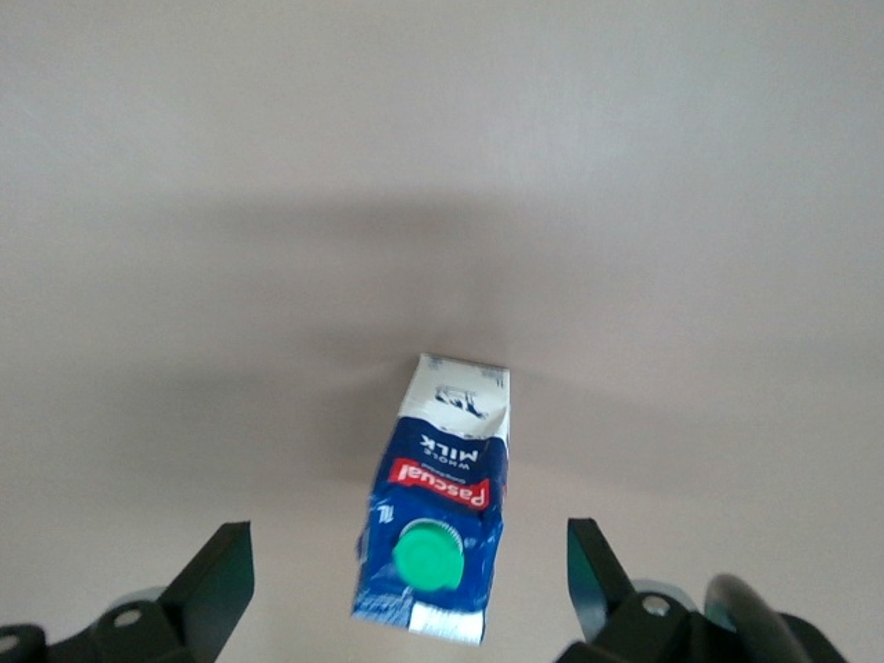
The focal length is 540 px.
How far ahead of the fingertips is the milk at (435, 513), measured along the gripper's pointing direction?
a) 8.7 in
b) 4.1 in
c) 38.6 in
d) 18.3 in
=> b)
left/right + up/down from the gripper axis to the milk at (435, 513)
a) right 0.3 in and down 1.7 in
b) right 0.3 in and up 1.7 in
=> a)
